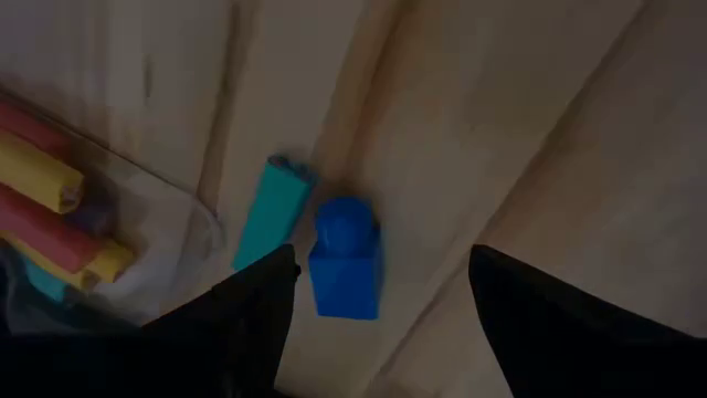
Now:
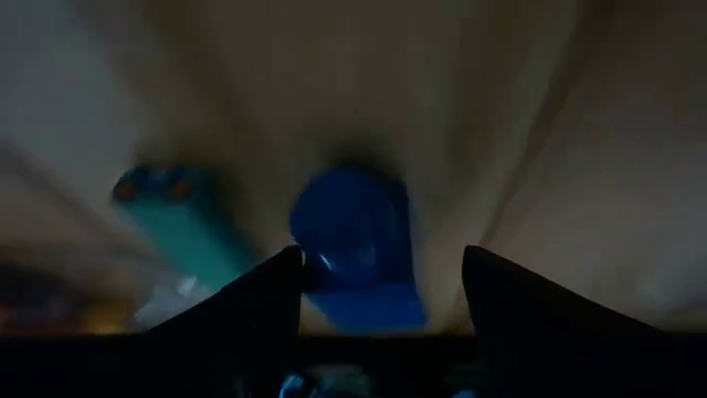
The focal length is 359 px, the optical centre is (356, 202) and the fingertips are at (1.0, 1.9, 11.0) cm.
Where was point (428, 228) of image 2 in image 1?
[388, 279]
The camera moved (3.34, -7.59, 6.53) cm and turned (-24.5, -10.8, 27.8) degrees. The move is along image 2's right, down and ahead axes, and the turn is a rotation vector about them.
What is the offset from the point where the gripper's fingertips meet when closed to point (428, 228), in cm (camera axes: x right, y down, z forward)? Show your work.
In image 1: (388, 279)
Lens distortion: small
Corrected for the turn = (388, 279) rotated by (24.5, 10.8, -27.8) degrees = (453, 86)
Disparity in y = 86 - 228 = -142 px
Pixels from centre = 86 - 202 = -116 px
Depth = (focal length * move down - pixels from centre * move ahead) / disparity = (359 * (-7.59) - (-116) * 6.53) / (-142) = (-2724.81 - (-757.48)) / (-142) = -1967.33 / (-142) = 13.9 cm
Right of the camera = (x - centre x) * depth / focal length = (428 - 356) * 13.9 / 359 = 2.8 cm
Down from the camera = (y - centre y) * depth / focal length = (228 - 202) * 13.9 / 359 = 1.0 cm
Offset = (right, down, depth) - fingertips = (2.8, 1.0, 13.9) - (1.0, 1.9, 11.0) = (1.8, -0.9, 2.9) cm
Between the fingers? no
